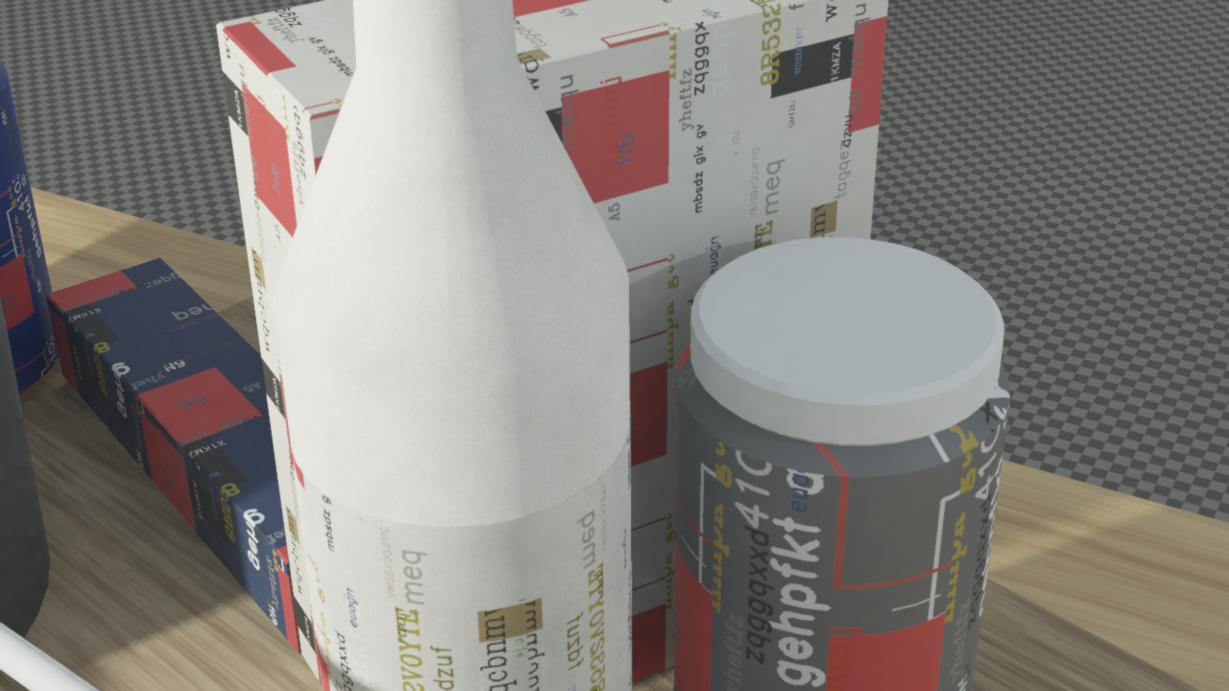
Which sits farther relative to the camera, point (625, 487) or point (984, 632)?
point (984, 632)

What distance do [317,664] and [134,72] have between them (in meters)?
2.238

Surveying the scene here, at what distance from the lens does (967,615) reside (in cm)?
47.2

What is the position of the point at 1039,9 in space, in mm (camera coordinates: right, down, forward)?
(650, -515, 2818)

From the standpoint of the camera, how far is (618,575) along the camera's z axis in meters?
0.421

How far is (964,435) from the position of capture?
43.7cm

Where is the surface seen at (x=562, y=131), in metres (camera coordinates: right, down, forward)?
(-0.013, -0.052, 0.447)

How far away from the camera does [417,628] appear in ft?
1.310

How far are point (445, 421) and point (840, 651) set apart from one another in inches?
5.54

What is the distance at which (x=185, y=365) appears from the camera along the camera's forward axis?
64.1 cm

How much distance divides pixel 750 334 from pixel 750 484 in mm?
36

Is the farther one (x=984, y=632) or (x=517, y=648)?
(x=984, y=632)

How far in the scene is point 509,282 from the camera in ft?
1.192

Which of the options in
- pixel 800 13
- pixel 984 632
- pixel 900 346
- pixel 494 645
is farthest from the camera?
pixel 984 632

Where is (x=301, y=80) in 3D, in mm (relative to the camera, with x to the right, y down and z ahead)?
(-72, -61, 427)

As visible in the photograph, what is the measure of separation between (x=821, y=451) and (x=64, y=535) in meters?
0.304

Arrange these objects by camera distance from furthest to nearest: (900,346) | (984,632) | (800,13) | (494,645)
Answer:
(984,632), (800,13), (900,346), (494,645)

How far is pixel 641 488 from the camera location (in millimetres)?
520

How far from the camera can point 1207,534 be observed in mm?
617

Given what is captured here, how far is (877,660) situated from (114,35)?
98.63 inches

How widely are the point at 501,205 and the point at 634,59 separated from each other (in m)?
0.100

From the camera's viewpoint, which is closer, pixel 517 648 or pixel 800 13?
pixel 517 648

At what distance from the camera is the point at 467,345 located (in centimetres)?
36.3
